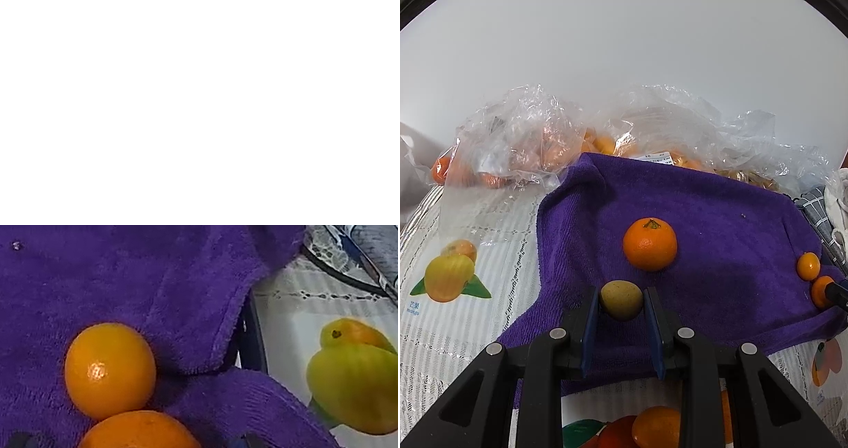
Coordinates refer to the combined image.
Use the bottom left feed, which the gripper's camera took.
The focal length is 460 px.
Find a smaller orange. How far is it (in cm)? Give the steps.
Pixel: (109, 369)
Edge pixels: (64, 382), (154, 356)
Size in pixels = √((154 − 64)² + (382 − 356)²) = 94 px
Real size ≈ 3.2 cm
Distance = focal length × real size / size in pixels = 460 × 3.2 / 94 = 15.7 cm
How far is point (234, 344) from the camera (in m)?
0.171
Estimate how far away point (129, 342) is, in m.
0.155
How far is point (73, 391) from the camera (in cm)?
15.8
